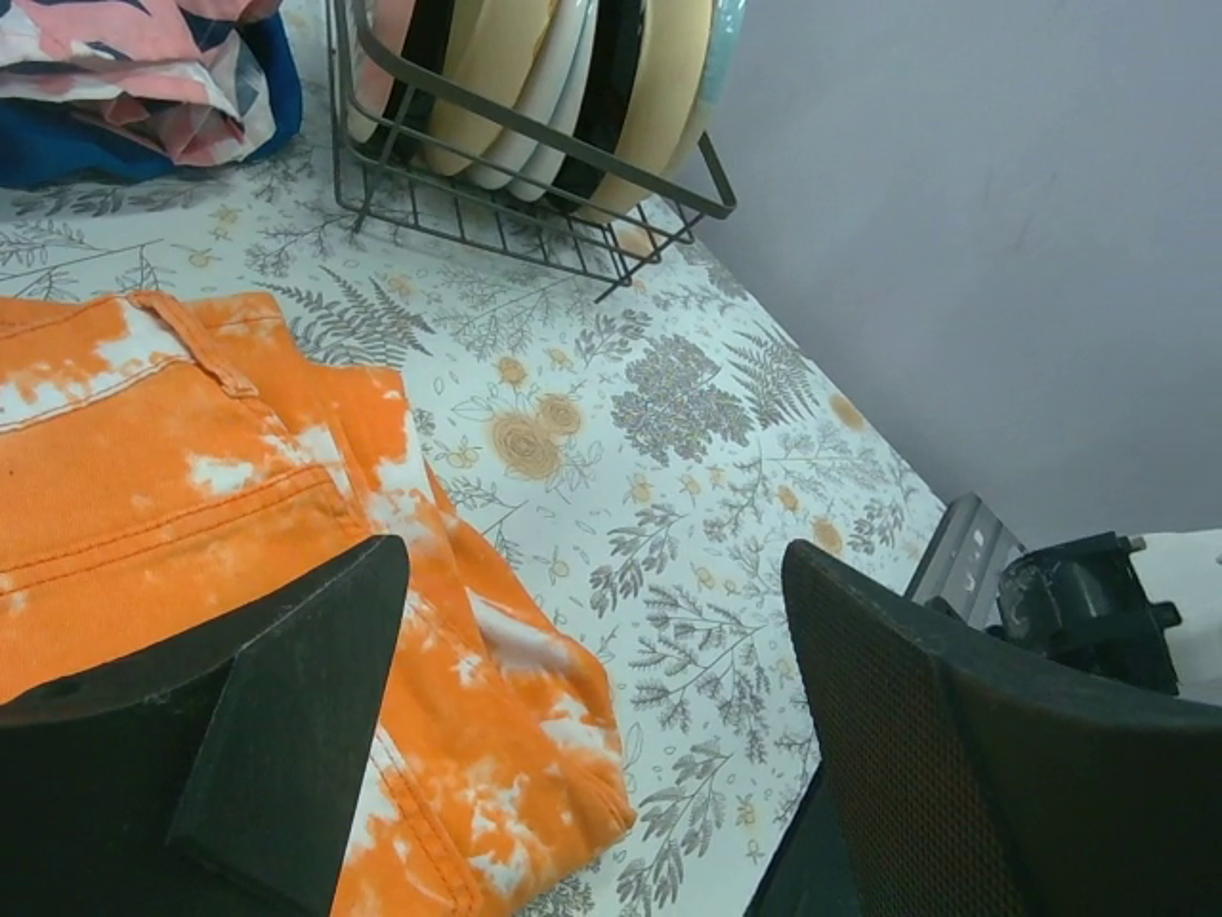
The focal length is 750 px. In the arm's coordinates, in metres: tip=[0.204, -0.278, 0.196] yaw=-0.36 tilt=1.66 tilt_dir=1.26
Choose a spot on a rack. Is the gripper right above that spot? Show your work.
Rack: at (516, 237)
Spot straight below the gripper: (314, 824)
Error right in the image ~ 0.028 m
Error up in the image ~ 0.399 m
Image right, in the arm's axes = (cos(yaw), sin(yaw)) = (cos(-0.36), sin(-0.36)) = (0.936, -0.352)
Image up, in the arm's axes = (-sin(yaw), cos(yaw)) = (0.352, 0.936)
Move = error right * image right + error up * image up = 0.028 * (0.936, -0.352) + 0.399 * (0.352, 0.936) = (0.167, 0.364) m
Goal = tip + move = (0.204, -0.278) + (0.167, 0.364) = (0.371, 0.086) m
Length of the move = sqrt(0.167**2 + 0.364**2) = 0.400 m
Lined up (within 0.02 m)? 0.400 >= 0.02, so no
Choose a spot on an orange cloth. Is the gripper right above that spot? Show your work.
Orange cloth: at (188, 467)
Spot straight below the gripper: (314, 824)
Error right in the image ~ -0.084 m
Error up in the image ~ 0.090 m
Image right, in the arm's axes = (cos(yaw), sin(yaw)) = (cos(-0.36), sin(-0.36)) = (0.936, -0.352)
Image up, in the arm's axes = (-sin(yaw), cos(yaw)) = (0.352, 0.936)
Move = error right * image right + error up * image up = -0.084 * (0.936, -0.352) + 0.090 * (0.352, 0.936) = (-0.047, 0.114) m
Goal = tip + move = (0.204, -0.278) + (-0.047, 0.114) = (0.157, -0.164) m
Length of the move = sqrt((-0.047)**2 + 0.114**2) = 0.123 m
Lined up (within 0.02 m)? 0.123 >= 0.02, so no
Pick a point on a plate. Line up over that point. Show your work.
Plate: at (510, 151)
Spot straight below the gripper: (314, 824)
Error right in the image ~ -0.010 m (measured parallel to the ground, though from here the point appears right of the landing spot)
Error up in the image ~ 0.355 m
Image right, in the arm's axes = (cos(yaw), sin(yaw)) = (cos(-0.36), sin(-0.36)) = (0.936, -0.352)
Image up, in the arm's axes = (-sin(yaw), cos(yaw)) = (0.352, 0.936)
Move = error right * image right + error up * image up = -0.010 * (0.936, -0.352) + 0.355 * (0.352, 0.936) = (0.116, 0.336) m
Goal = tip + move = (0.204, -0.278) + (0.116, 0.336) = (0.320, 0.058) m
Length of the move = sqrt(0.116**2 + 0.336**2) = 0.355 m
Lined up already (within 0.02 m)? 0.355 >= 0.02, so no
